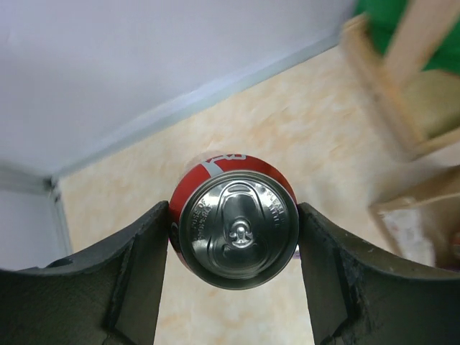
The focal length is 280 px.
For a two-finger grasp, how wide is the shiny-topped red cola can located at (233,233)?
2.3 in
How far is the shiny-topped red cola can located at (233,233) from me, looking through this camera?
4.9 in
